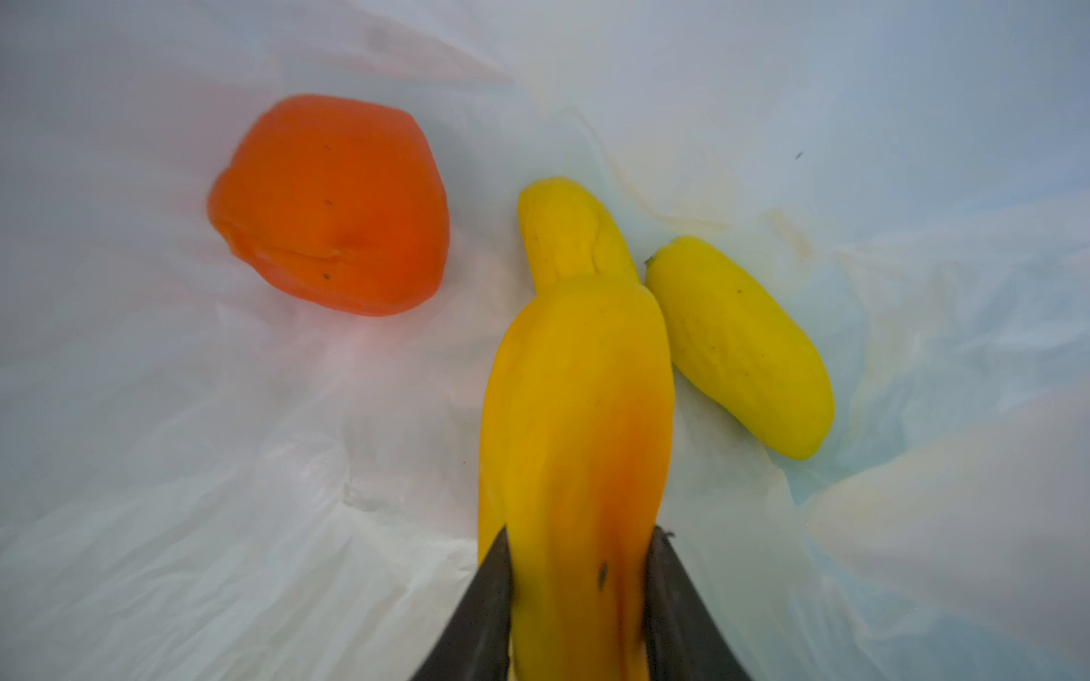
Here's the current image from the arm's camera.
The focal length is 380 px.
length the yellow fruit at column 747, row 356 please
Answer:
approximately 117 millimeters
Determine whether the yellow fruit at column 747, row 356 is narrower than 100 millimeters. True or false?
Answer:
true
Along the viewing direction, how far away is the yellow fruit at column 747, row 356?
Answer:
approximately 177 millimeters
